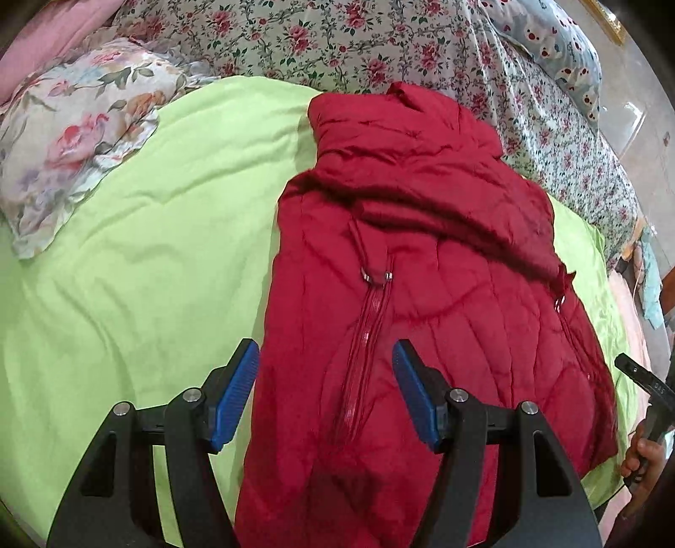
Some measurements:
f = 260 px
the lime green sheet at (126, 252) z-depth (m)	0.185
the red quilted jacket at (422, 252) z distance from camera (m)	0.237
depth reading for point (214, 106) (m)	0.294
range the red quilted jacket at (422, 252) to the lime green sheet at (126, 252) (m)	0.276
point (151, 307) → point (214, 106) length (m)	0.300
